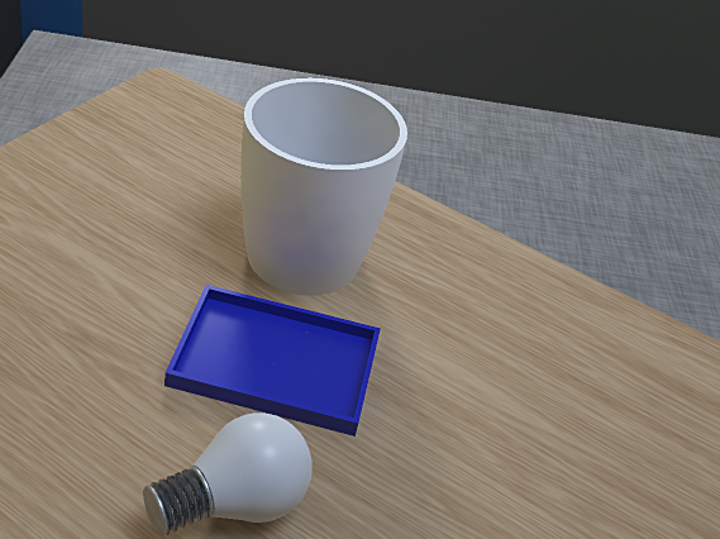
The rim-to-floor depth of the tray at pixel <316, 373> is 0.8 cm.
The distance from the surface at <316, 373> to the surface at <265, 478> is 11.9 cm.
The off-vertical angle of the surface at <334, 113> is 2°.
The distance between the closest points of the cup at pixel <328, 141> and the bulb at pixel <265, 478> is 12.6 cm.
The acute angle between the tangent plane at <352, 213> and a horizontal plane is 86°.
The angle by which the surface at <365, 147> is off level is 86°.
